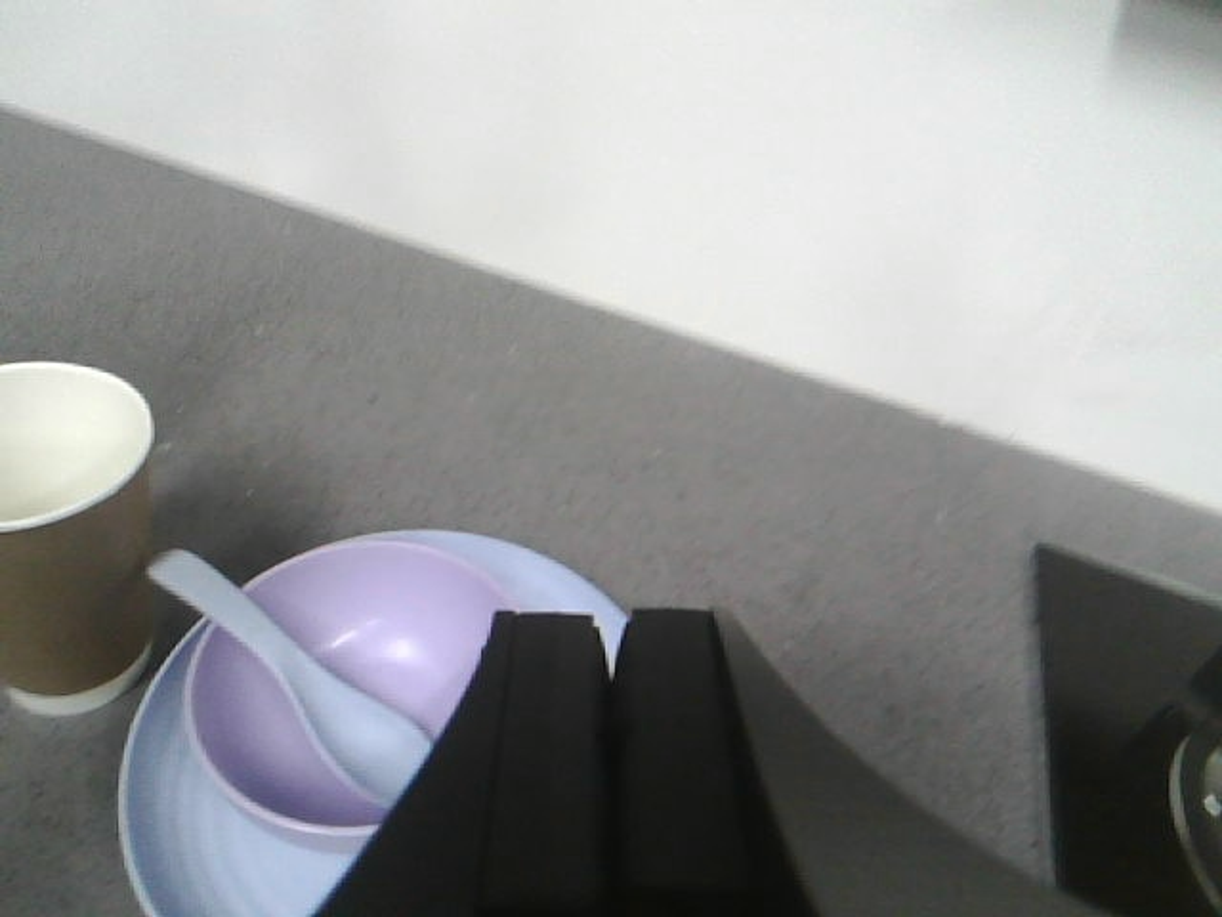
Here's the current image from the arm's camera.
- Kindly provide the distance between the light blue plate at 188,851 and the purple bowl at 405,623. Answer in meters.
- About 0.120 m.
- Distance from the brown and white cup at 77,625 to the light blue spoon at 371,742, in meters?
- About 0.123 m.
